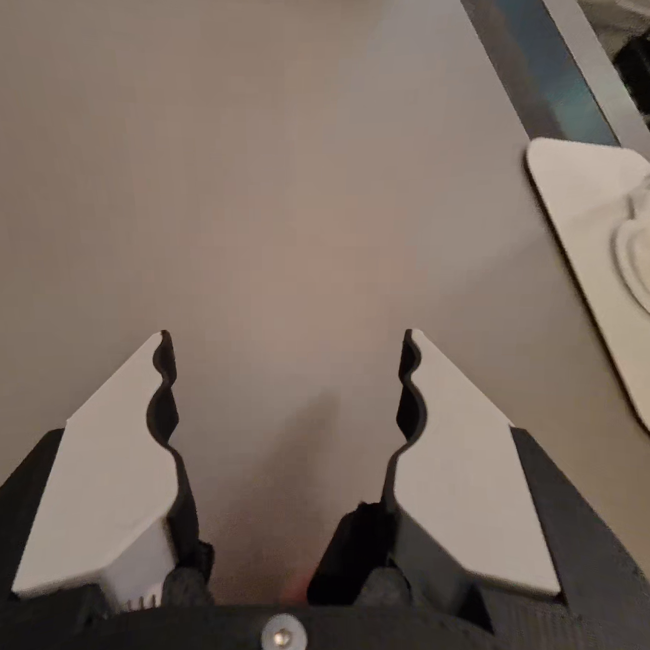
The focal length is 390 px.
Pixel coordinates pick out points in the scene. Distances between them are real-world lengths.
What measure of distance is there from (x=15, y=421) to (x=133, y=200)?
0.099m

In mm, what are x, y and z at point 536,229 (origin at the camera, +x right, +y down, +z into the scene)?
(137, -60, 283)

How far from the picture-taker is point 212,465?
13.7 centimetres

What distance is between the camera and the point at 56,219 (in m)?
0.148

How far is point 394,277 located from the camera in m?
0.212

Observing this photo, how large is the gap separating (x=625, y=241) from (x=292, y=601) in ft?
1.066

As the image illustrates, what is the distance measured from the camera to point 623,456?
23.5 cm

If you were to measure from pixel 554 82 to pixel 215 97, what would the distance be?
306mm

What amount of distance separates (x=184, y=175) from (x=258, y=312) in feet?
0.236

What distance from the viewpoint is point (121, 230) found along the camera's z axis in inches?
6.21

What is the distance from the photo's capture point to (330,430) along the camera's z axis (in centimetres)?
16.3

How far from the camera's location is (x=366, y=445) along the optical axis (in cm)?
16.8

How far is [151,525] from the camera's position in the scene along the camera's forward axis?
61 mm

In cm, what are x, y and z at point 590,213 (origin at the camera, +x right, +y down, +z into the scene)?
(18.7, -7.6, 31.1)

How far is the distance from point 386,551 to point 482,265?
0.558ft

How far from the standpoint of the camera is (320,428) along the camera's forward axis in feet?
0.531

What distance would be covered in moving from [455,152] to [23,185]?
0.243 metres

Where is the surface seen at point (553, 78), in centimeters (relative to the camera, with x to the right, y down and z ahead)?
(18.5, -20.1, 37.2)
